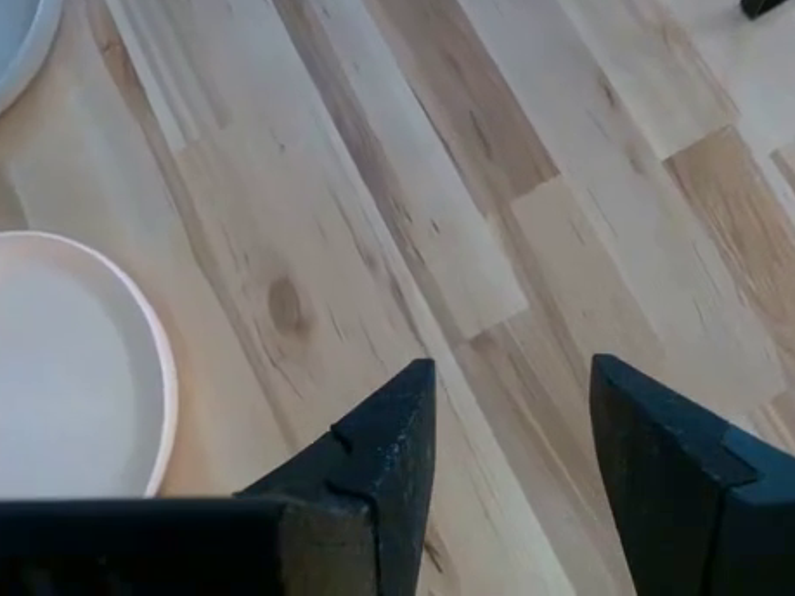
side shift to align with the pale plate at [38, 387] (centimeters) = left 23.9
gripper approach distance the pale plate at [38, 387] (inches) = 6.5
